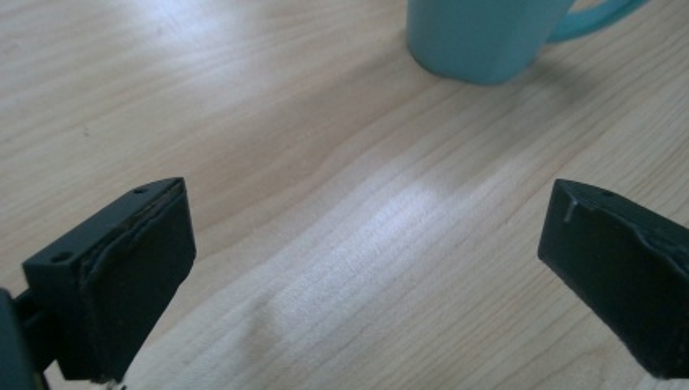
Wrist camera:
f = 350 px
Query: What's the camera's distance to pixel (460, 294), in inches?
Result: ~5.3 inches
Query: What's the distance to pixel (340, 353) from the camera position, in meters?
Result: ~0.126 meters
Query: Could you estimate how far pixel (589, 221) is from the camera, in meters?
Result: ~0.077 meters
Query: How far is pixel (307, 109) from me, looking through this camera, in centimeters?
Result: ~18.0 centimeters
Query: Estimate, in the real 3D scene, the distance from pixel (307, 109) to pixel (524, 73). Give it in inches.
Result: ~4.7 inches
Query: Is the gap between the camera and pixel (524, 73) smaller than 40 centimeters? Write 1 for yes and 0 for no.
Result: 1
